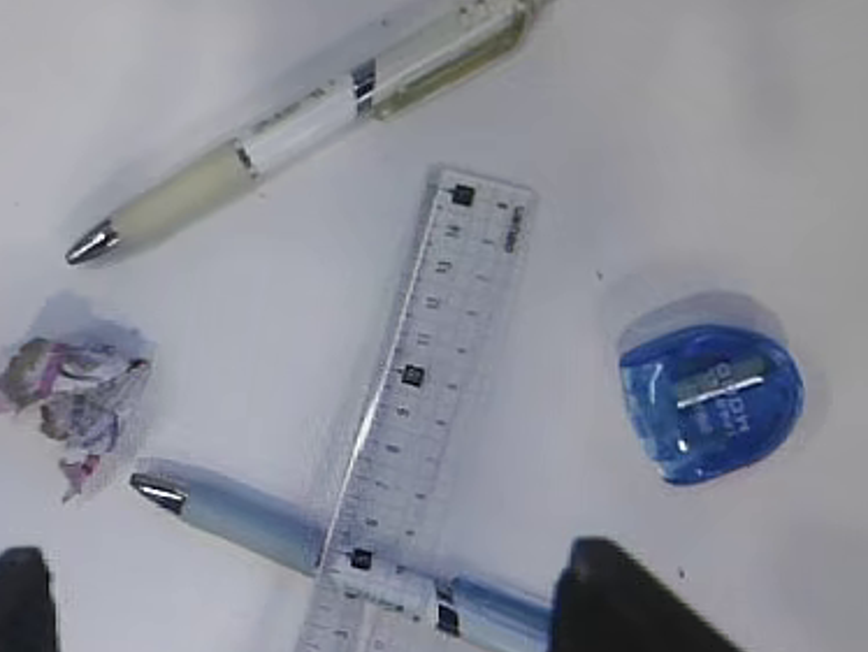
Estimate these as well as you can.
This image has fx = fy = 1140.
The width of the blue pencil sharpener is 4.2 cm.
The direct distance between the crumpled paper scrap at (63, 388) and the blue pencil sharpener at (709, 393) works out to 16.2 cm.
